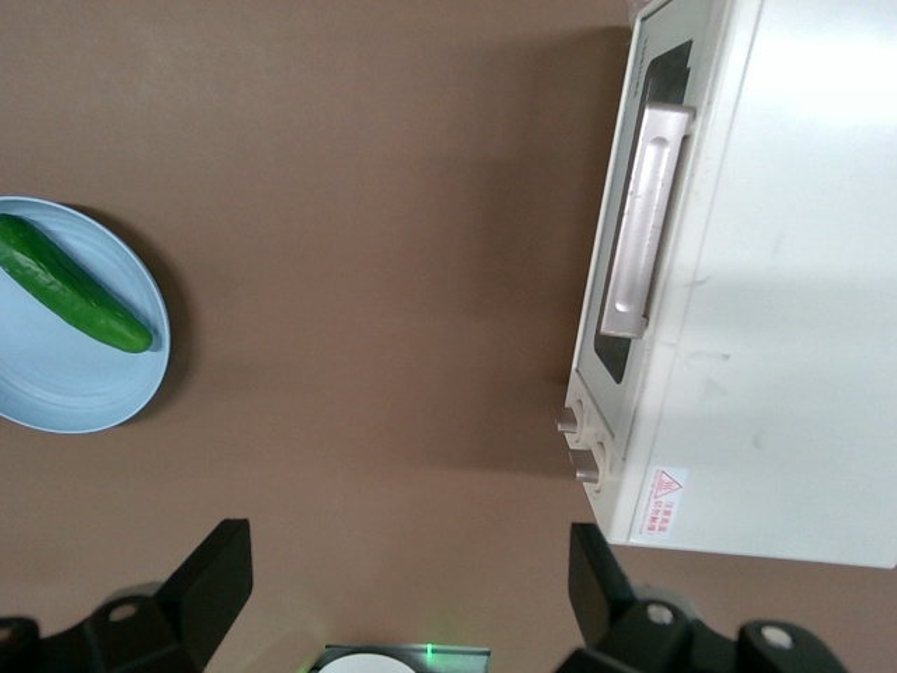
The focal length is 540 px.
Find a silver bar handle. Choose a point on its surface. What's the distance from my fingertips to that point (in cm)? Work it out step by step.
Where the fingertips would meet: pixel (420, 523), depth: about 15.5 cm
Silver bar handle: pixel (665, 122), depth: about 29.0 cm
Forward = object depth - fingertip depth = 29.0 - 15.5 = 13.5 cm
Right of the fingertips: about 12.3 cm
Down from the fingertips: about -16.9 cm
Total distance = sqrt(forward^2 + right^2 + down^2) = sqrt(13.5^2 + 12.3^2 + (-16.9)^2) = 24.9 cm
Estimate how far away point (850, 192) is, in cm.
28.4
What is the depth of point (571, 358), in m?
0.534
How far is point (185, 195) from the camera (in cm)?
47.6
